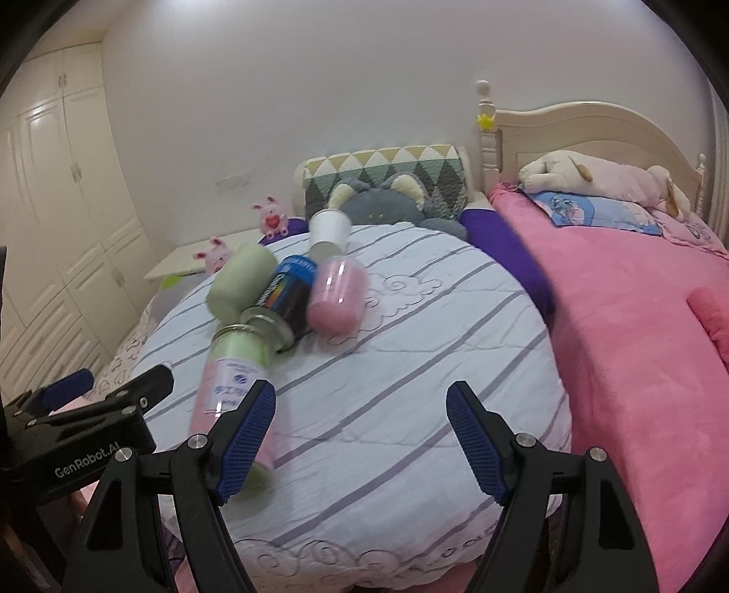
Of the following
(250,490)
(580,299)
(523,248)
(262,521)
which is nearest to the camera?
(262,521)

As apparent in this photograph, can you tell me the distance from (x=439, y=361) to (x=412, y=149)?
1.055 metres

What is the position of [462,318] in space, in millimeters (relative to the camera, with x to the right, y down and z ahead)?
(110, 6, 286)

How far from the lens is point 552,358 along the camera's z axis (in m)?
0.234

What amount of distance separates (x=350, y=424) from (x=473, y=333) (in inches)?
5.85

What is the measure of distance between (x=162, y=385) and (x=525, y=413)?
255mm

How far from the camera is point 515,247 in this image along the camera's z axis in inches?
26.29

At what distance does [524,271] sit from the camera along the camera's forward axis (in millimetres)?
578

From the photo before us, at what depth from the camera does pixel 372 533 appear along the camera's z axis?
0.460 feet

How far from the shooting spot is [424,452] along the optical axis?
0.596 feet

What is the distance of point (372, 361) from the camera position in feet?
0.861

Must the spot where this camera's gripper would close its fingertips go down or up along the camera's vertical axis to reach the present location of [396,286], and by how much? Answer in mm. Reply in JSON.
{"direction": "up", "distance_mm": 70}

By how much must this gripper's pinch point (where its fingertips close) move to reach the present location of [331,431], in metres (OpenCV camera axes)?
(-0.024, 0.058, 0.081)

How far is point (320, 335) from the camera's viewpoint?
306mm

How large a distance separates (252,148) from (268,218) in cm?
54.8

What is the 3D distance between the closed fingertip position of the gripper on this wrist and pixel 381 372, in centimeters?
12.4

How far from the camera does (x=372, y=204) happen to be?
3.037ft

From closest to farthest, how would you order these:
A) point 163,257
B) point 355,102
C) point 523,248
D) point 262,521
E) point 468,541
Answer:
point 468,541, point 262,521, point 523,248, point 355,102, point 163,257

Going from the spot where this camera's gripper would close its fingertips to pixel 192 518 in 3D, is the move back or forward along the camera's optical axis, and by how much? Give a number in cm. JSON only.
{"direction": "back", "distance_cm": 8.6}

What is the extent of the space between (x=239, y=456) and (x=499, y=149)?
4.332ft

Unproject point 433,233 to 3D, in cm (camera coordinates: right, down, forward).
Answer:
(12.9, -13.8, 46.4)

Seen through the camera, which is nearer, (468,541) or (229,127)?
(468,541)

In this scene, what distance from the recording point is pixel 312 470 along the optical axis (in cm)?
18.3

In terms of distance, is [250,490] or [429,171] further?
[429,171]

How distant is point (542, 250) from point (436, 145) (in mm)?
661

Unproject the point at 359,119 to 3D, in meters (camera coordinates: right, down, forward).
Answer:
(-0.002, -0.837, 1.014)

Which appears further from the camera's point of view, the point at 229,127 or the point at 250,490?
the point at 229,127
